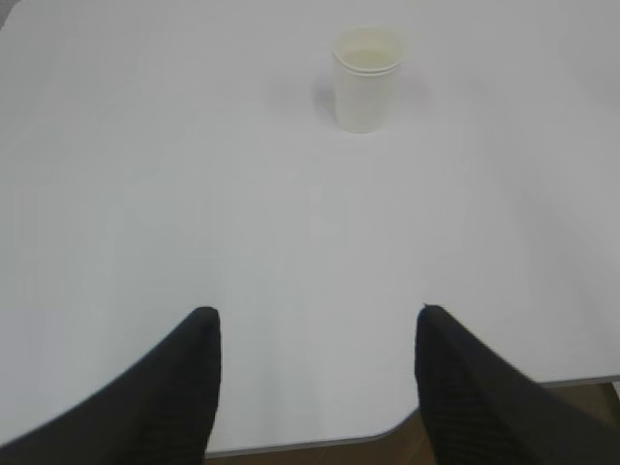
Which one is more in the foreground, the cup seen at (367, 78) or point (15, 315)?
The nearer one is point (15, 315).
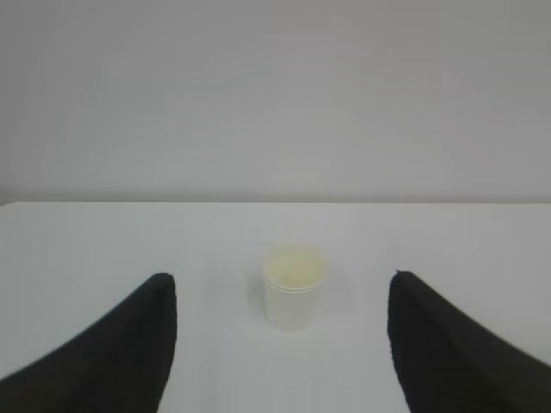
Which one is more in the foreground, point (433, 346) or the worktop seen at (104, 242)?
The nearer one is point (433, 346).
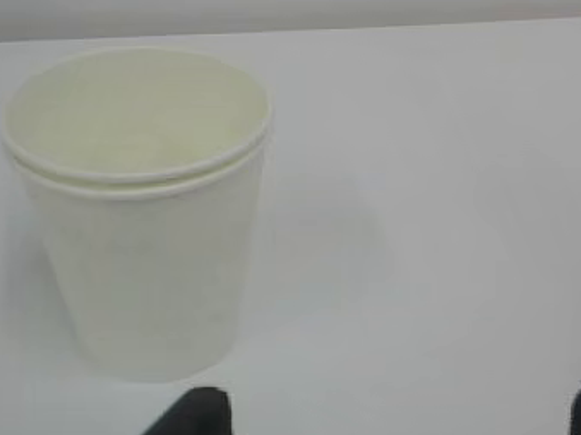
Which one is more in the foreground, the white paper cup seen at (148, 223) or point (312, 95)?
The nearer one is the white paper cup seen at (148, 223).
